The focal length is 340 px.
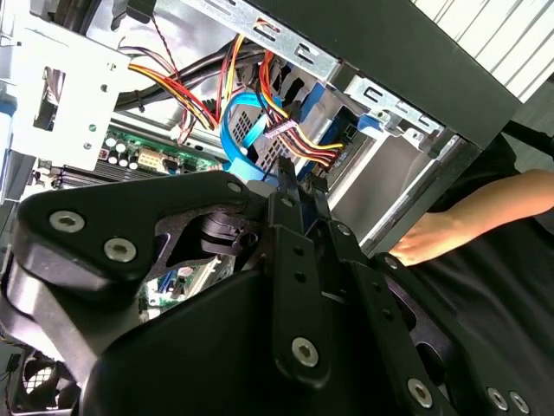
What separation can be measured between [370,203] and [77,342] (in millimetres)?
257

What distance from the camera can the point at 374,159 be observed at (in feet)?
1.001

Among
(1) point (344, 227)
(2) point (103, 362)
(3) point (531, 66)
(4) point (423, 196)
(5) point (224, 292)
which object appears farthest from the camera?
(3) point (531, 66)

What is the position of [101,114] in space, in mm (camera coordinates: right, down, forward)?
(-79, -42, 155)

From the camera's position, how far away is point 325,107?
223mm

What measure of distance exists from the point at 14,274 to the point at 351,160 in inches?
7.85

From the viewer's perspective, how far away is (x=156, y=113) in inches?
12.51

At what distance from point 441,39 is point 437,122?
0.180 feet

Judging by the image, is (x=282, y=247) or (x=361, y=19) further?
(x=361, y=19)

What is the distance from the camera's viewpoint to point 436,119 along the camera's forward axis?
0.205 m

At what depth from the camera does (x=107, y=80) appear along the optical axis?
0.480 ft

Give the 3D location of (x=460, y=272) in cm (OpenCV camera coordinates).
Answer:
(34.0, 12.2, 62.4)

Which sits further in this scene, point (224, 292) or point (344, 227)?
point (344, 227)

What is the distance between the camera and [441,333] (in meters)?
0.096

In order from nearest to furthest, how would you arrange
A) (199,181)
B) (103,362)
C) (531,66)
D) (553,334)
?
(103,362)
(199,181)
(531,66)
(553,334)

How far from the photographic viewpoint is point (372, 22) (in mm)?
156

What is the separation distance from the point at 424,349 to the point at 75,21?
0.597 feet

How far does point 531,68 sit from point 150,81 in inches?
18.22

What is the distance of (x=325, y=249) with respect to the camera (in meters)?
0.121

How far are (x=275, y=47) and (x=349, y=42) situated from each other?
0.115 feet

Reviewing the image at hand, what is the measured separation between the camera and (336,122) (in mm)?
217

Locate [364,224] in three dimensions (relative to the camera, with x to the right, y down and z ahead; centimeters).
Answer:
(7.4, 1.5, 28.3)

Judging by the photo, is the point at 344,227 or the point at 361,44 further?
the point at 361,44
